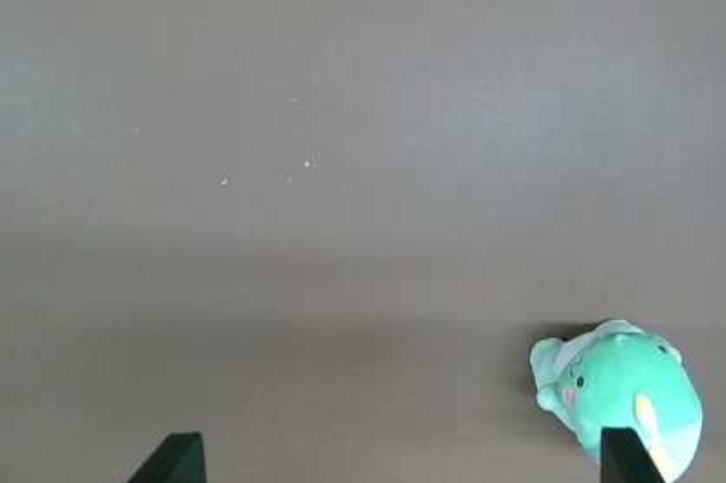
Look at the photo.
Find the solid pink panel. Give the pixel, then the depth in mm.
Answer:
I don't see the solid pink panel anywhere in the frame.
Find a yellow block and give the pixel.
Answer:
I can't spot any yellow block.
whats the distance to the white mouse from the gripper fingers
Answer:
I can't answer that: there isn't a white mouse in the photo.
